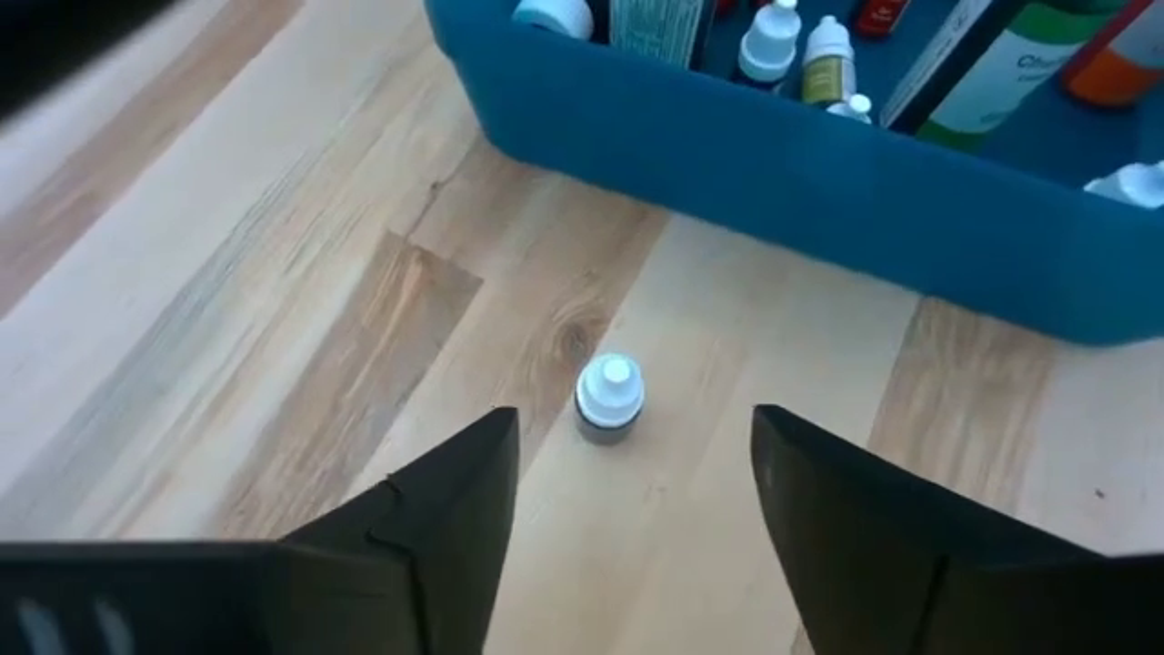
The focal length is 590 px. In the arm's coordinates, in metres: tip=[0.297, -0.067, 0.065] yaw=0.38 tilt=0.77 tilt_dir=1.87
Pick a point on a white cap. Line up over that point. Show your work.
White cap: pixel (610, 395)
Spot straight below the gripper: (602, 498)
Offset right in the picture ≈ -0.002 m
Offset up in the picture ≈ 0.017 m
Picture right, in the arm's axes = (cos(yaw), sin(yaw)) = (cos(0.38), sin(0.38)) = (0.929, 0.371)
Picture up, in the arm's axes = (-sin(yaw), cos(yaw)) = (-0.371, 0.929)
Move = offset right × picture right + offset up × picture up = -0.002 × (0.929, 0.371) + 0.017 × (-0.371, 0.929) = (-0.008, 0.015) m
Goal = tip + move = (0.297, -0.067) + (-0.008, 0.015) = (0.289, -0.052) m
Distance to move = √((-0.008)² + 0.015²) = 0.017 m
Lined up before the move (within 0.02 m)? 0.017 < 0.02, so yes
